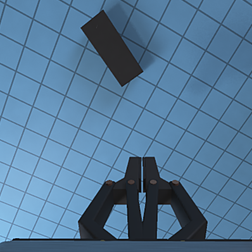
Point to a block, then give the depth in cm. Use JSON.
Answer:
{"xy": [111, 48], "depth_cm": 22.8}

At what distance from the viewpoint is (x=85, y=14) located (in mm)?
244

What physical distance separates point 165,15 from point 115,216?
1.041ft

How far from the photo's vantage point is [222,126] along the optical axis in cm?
27.3

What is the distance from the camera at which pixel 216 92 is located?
260mm

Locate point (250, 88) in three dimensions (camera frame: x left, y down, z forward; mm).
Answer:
(-177, -53, 256)

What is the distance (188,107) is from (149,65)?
8.1 cm

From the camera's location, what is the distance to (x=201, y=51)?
247mm

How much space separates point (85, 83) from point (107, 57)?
0.054 meters

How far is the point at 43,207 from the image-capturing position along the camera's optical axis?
32.9 centimetres

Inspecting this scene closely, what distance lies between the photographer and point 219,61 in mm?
249

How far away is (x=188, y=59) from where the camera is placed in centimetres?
25.1

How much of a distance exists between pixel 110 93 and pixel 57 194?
0.191 metres

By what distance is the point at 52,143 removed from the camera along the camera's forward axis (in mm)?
295

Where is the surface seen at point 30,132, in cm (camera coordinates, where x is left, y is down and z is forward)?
(14.1, 1.0, 29.2)
